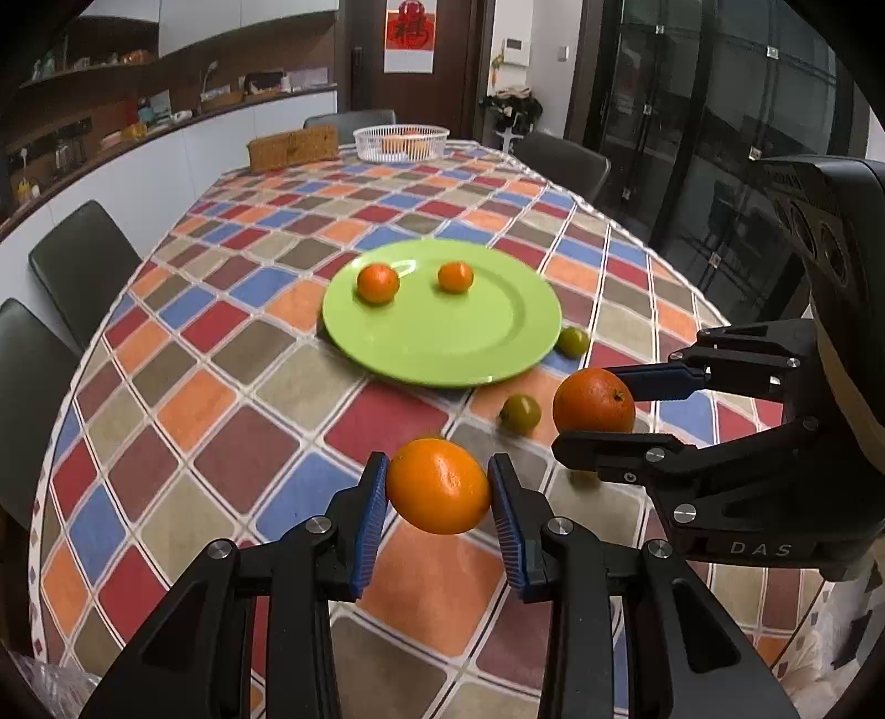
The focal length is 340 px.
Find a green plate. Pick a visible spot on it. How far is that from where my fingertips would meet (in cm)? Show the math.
Where the fingertips would meet: pixel (438, 464), depth ~ 13.1 cm
Green plate: pixel (443, 338), depth ~ 28.8 cm
Ahead = object depth - fingertip depth = 28.8 - 13.1 = 15.7 cm
Right of the fingertips ~ 0.4 cm
Down from the fingertips ~ -6.7 cm
Straight-line distance = sqrt(ahead**2 + right**2 + down**2) = sqrt(15.7**2 + 0.4**2 + (-6.7)**2) = 17.1 cm
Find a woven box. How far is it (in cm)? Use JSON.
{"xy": [293, 147], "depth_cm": 70.2}
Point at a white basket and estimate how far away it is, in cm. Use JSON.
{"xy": [401, 142], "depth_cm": 69.3}
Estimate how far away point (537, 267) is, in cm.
39.2
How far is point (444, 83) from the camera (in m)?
1.70
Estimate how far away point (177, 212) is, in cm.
120.0
